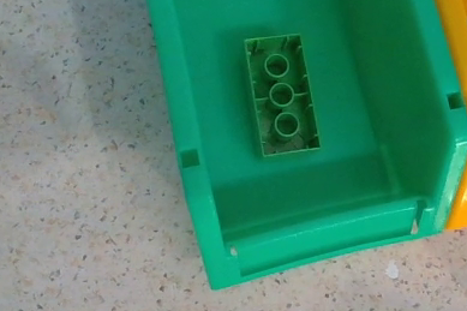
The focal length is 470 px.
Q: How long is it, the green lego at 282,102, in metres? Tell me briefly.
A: close to 0.06 meters
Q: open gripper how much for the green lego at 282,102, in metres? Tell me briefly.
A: The green lego at 282,102: about 0.03 meters.
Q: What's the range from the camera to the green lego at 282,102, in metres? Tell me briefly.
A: 0.25 meters from the camera.
